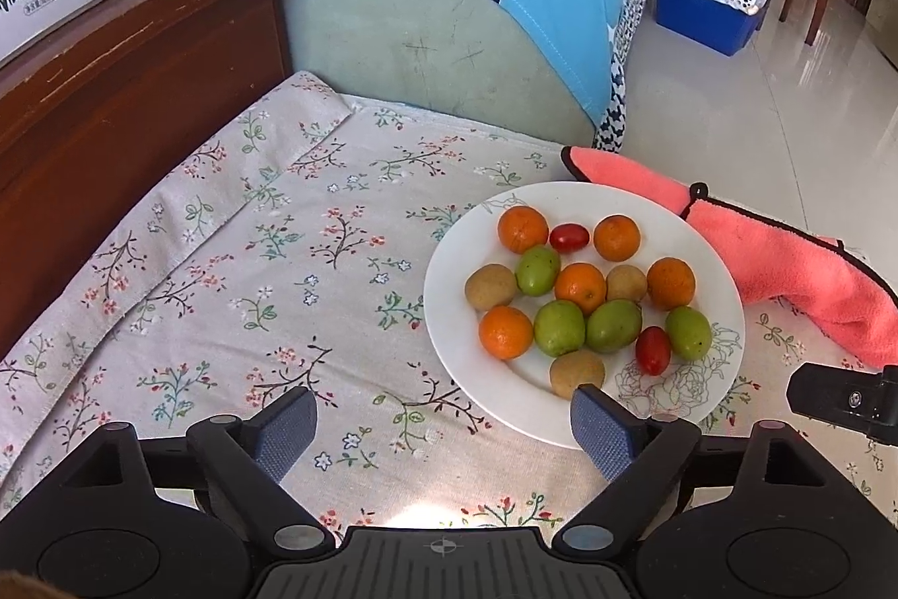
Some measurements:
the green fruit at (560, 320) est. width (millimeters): 30
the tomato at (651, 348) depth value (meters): 0.26
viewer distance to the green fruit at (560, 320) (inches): 10
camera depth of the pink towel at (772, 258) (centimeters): 29
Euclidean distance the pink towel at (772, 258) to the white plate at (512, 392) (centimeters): 21
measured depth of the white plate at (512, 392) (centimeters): 26
